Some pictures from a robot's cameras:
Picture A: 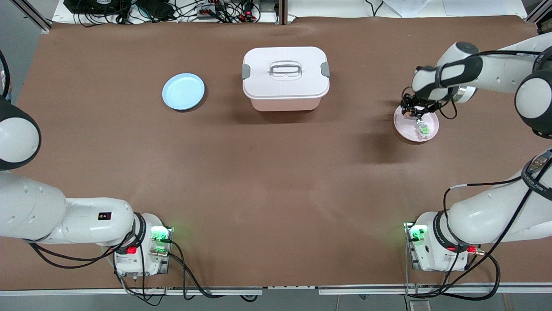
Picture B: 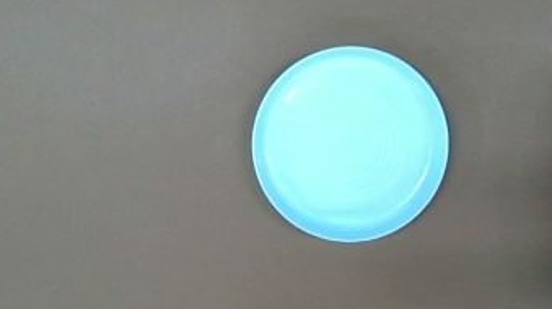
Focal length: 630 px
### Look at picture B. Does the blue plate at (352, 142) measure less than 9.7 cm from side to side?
no

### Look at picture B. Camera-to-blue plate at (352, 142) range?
~60.7 cm

